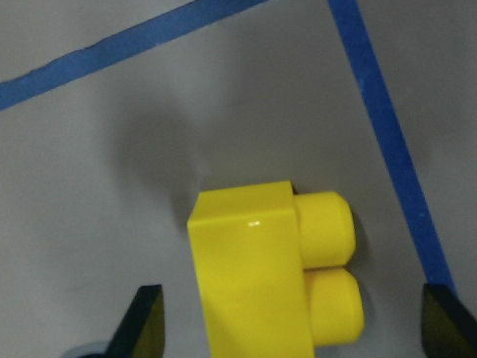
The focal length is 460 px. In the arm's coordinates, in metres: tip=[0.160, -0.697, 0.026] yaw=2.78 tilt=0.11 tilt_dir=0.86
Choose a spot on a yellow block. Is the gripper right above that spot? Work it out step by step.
Yellow block: pixel (257, 287)
Spot straight below the gripper: (295, 293)
Gap right in the picture ≈ -0.013 m
Gap up in the picture ≈ 0.005 m
Picture right, in the arm's axes = (cos(yaw), sin(yaw)) = (cos(2.78), sin(2.78)) = (-0.935, 0.354)
Picture up, in the arm's axes = (-sin(yaw), cos(yaw)) = (-0.354, -0.935)
Move = gap right × picture right + gap up × picture up = -0.013 × (-0.935, 0.354) + 0.005 × (-0.354, -0.935) = (0.010, -0.009) m
Goal = tip + move = (0.160, -0.697) + (0.010, -0.009) = (0.170, -0.706) m
Length of the move = √(0.010² + (-0.009)²) = 0.013 m
Lined up (within 0.02 m)? 0.013 < 0.02, so yes
